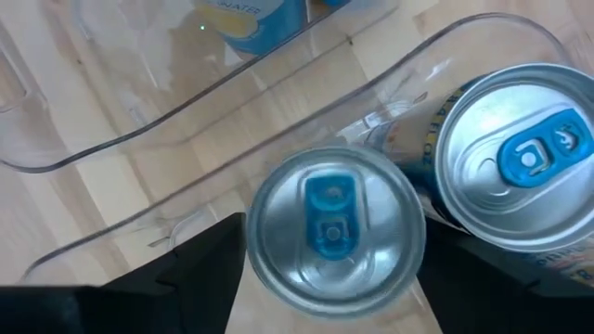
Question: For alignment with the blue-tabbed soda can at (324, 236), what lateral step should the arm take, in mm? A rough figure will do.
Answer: 3 millimetres left.

